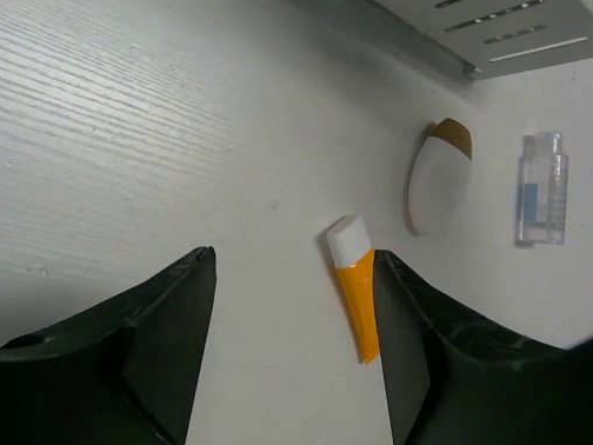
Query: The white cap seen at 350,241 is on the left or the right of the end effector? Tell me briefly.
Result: Right, I think.
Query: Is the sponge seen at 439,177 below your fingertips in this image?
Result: No.
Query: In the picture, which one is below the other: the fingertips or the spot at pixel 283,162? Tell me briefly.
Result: The fingertips appear below the spot at pixel 283,162 in the picture.
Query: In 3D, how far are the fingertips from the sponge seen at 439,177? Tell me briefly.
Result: My estimate: 264 mm.
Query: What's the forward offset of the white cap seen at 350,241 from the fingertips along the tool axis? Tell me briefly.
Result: Something like 109 mm.
